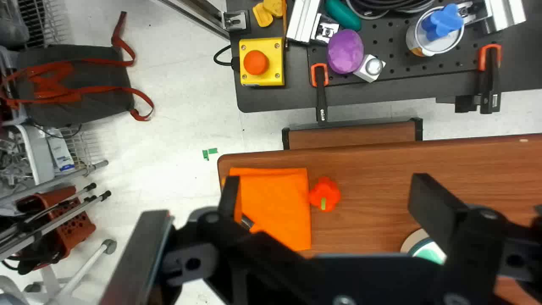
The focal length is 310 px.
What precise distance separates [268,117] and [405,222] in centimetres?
91.1

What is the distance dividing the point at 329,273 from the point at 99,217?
186.1 centimetres

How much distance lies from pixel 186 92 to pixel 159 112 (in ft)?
0.56

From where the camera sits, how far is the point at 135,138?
151.7 cm

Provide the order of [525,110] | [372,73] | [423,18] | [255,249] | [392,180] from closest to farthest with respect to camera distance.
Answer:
[255,249] → [423,18] → [372,73] → [392,180] → [525,110]

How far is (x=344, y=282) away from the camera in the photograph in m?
0.08

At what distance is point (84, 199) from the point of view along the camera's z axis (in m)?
1.62

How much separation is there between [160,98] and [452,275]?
1.50 m

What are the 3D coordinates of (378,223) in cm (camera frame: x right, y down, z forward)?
(19.3, 12.5, 56.1)

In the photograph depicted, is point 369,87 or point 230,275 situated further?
point 369,87

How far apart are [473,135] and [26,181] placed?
1.96 meters

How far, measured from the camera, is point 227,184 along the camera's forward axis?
0.14m

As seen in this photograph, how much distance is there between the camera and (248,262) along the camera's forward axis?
90 millimetres

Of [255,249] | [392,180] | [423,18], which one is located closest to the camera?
[255,249]

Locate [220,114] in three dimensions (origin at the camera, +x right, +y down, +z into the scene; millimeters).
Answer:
(-232, -177, 1410)

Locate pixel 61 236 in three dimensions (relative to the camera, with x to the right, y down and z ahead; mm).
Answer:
(-990, 389, 1464)

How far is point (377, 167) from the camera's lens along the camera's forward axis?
542 millimetres

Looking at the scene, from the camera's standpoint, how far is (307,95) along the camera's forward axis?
1.908ft

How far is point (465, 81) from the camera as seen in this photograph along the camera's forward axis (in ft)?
1.74

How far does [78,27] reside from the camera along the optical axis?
4.701 feet

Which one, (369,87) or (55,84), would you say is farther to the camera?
(55,84)

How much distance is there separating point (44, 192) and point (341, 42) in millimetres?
1549

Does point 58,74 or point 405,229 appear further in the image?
point 58,74
